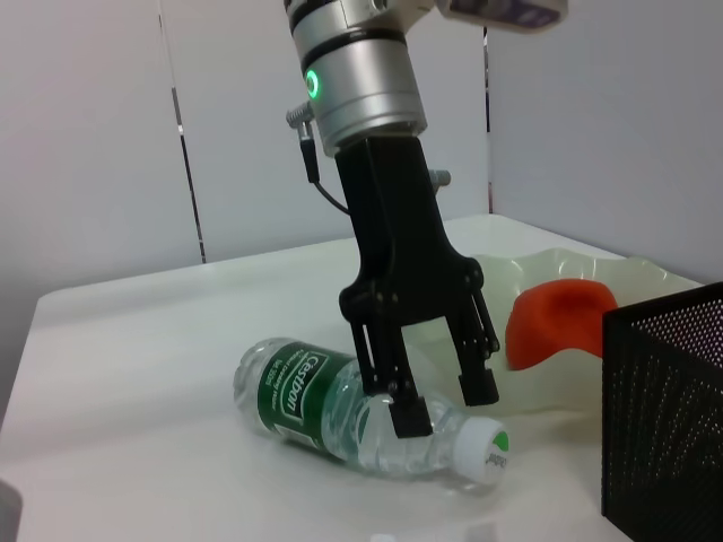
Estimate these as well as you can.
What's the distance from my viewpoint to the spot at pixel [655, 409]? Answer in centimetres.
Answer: 29.3 cm
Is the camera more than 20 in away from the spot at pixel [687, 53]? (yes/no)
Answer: yes
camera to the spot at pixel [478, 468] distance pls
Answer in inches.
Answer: 13.6 in
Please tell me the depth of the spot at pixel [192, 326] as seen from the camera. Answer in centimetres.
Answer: 65.6 cm
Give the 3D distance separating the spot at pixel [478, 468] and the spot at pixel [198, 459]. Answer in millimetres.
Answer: 184 mm
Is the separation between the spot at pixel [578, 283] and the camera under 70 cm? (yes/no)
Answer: yes
